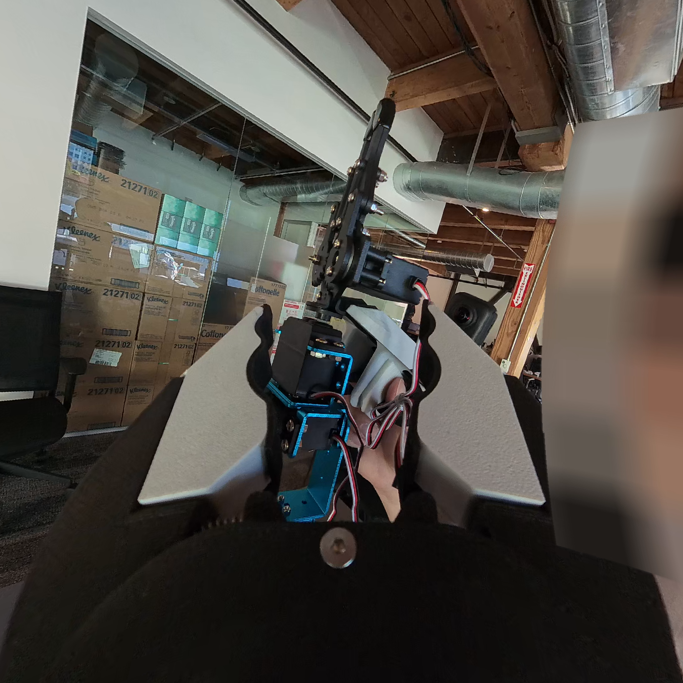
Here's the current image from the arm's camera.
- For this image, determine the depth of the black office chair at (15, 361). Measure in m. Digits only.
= 1.63
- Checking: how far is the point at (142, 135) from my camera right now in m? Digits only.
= 2.25
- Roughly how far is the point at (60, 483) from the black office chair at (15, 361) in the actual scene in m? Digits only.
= 0.69
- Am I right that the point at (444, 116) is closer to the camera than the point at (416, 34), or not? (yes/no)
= No
